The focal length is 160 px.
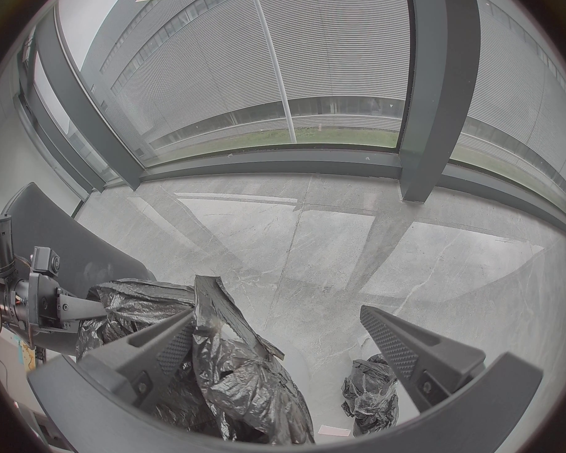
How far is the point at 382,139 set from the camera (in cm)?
38.7

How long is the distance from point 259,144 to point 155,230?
0.52 m

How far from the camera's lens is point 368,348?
0.698ft

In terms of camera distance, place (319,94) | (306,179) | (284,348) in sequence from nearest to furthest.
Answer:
1. (284,348)
2. (319,94)
3. (306,179)

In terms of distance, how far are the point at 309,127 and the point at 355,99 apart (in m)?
0.16

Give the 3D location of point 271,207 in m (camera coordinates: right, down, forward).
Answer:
(-0.032, -0.054, 0.447)

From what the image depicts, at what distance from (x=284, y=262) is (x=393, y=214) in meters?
0.29

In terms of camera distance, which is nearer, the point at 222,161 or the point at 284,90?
the point at 284,90

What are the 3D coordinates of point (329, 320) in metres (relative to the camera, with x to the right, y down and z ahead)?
(0.088, 0.174, 0.266)

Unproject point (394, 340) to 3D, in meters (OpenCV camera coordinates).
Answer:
(0.051, 0.051, 0.054)

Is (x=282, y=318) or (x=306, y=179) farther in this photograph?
(x=306, y=179)

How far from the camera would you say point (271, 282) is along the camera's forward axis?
1.090 ft

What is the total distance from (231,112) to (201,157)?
29.9cm

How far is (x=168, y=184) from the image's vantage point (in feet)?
2.33

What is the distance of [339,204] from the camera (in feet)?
1.30

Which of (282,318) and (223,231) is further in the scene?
(223,231)

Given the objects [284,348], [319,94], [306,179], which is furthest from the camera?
[306,179]

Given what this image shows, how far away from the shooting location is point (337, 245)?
1.123ft

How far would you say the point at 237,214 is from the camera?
463 mm

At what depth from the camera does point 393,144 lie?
1.255 ft

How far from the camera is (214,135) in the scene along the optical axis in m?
0.54

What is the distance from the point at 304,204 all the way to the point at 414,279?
31.2 cm

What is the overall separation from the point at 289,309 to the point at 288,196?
293mm
